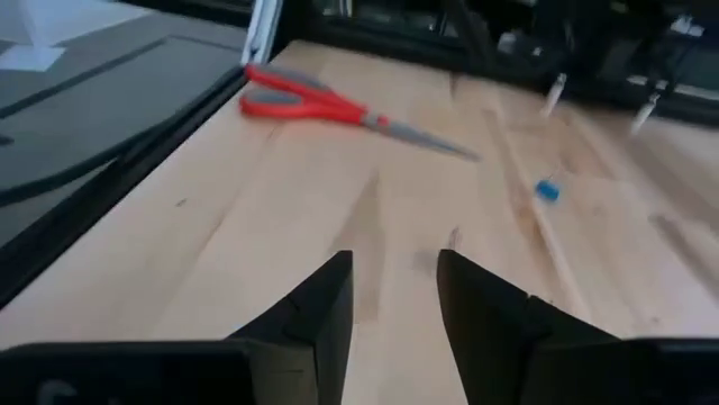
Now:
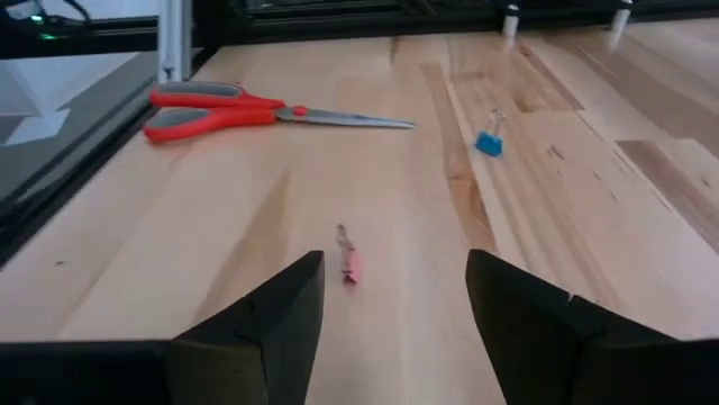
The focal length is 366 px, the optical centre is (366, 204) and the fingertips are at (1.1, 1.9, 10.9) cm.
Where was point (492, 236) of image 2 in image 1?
[555, 267]
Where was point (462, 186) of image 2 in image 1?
[527, 221]
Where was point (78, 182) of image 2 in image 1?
[183, 133]
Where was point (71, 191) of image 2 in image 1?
[179, 140]
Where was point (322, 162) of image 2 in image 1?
[406, 172]
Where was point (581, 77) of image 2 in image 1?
[615, 154]
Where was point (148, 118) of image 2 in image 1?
[237, 90]
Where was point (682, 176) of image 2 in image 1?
[695, 250]
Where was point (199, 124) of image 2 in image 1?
[293, 109]
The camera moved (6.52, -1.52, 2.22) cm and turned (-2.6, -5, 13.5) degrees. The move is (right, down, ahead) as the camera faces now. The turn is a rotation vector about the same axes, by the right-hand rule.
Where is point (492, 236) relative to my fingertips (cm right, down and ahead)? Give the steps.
In image 1: (555, 267)
Lens distortion: small
With the camera's turn undone = (555, 267) rotated by (2.6, 5, -13.5) degrees = (605, 201)
Parallax in x = 605 - 492 = 113 px
Pixels from centre = 605 - 366 = 239 px
Depth = (focal length * move right - pixels from centre * move ahead) / parallax = (366 * 6.52 - 239 * 2.22) / 113 = (2386.32 - 530.58) / 113 = 1855.74 / 113 = 16.4 cm
Right of the camera = (x - centre x) * depth / focal length = (492 - 366) * 16.4 / 366 = 5.6 cm
Down from the camera = (y - centre y) * depth / focal length = (236 - 204) * 16.4 / 366 = 1.4 cm
Offset = (right, down, depth) - fingertips = (5.6, 1.4, 16.4) - (1.1, 1.9, 10.9) = (4.5, -0.5, 5.5) cm
Is that point where the fingertips would close? no
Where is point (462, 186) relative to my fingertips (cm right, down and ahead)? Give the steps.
In image 1: (527, 221)
Lens distortion: small
With the camera's turn undone = (527, 221) rotated by (2.6, 5, -13.5) degrees = (564, 161)
Parallax in x = 564 - 462 = 102 px
Pixels from centre = 564 - 366 = 198 px
Depth = (focal length * move right - pixels from centre * move ahead) / parallax = (366 * 6.52 - 198 * 2.22) / 102 = (2386.32 - 439.56) / 102 = 1946.76 / 102 = 19.1 cm
Right of the camera = (x - centre x) * depth / focal length = (462 - 366) * 19.1 / 366 = 5.0 cm
Down from the camera = (y - centre y) * depth / focal length = (186 - 204) * 19.1 / 366 = -0.9 cm
Offset = (right, down, depth) - fingertips = (5.0, -0.9, 19.1) - (1.1, 1.9, 10.9) = (3.9, -2.8, 8.2) cm
Is that point where the fingertips would close? no
